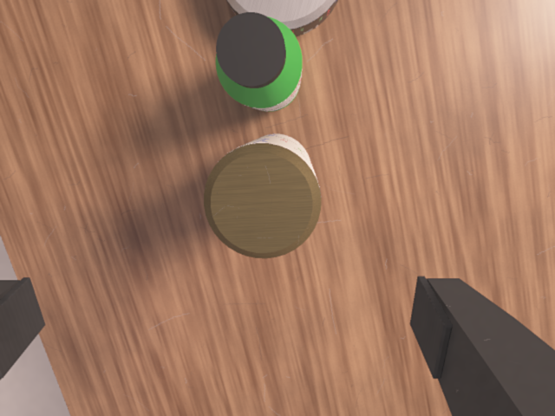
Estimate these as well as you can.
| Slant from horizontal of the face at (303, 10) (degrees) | 1 deg |
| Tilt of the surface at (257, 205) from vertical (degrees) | 90 deg |
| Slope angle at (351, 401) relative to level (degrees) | 0 deg |
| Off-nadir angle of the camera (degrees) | 13 deg |
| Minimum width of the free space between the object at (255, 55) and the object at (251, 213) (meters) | 0.016 metres |
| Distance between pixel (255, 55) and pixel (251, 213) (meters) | 0.068 metres |
